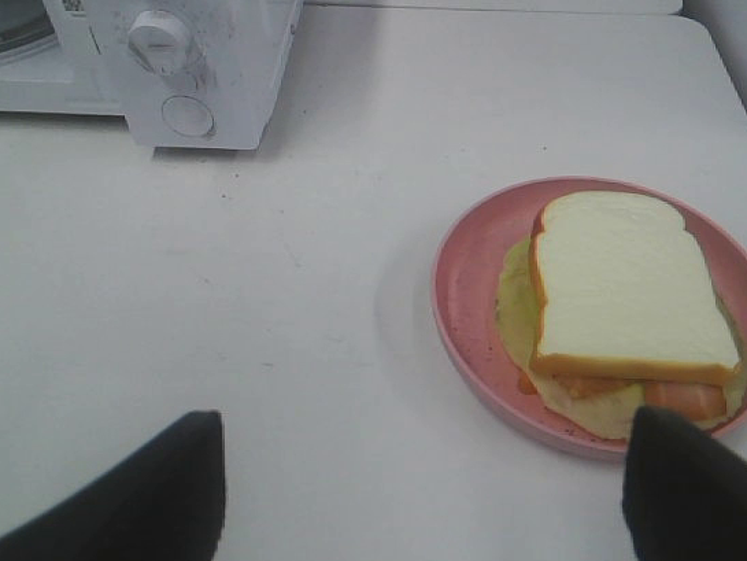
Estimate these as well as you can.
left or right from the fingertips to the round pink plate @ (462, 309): Right.
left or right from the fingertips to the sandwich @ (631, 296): Right.
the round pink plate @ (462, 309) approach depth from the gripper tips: 29 cm.
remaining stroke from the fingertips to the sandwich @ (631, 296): 25 cm.
